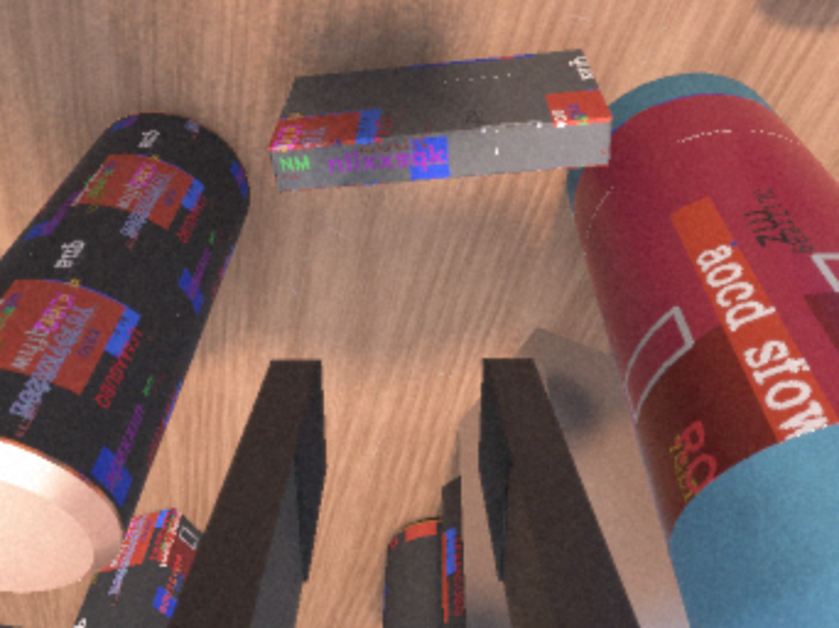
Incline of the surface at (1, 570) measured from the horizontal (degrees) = 0
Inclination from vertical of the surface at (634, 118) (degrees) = 1
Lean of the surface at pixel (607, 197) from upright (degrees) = 0
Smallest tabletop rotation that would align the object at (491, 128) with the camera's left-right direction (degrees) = 6
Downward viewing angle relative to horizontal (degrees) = 48
